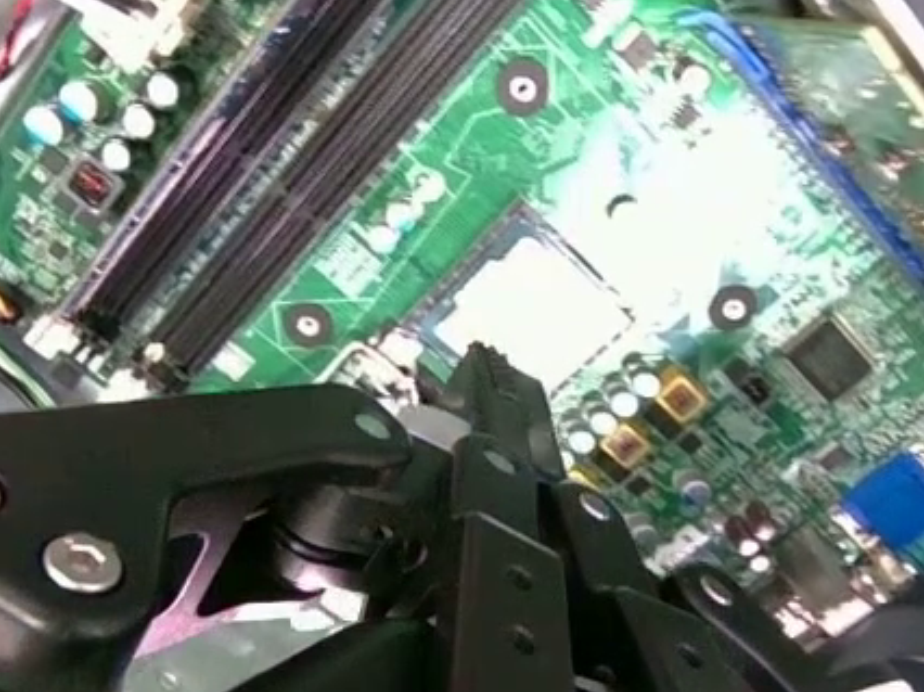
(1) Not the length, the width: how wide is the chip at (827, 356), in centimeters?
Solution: 1.5
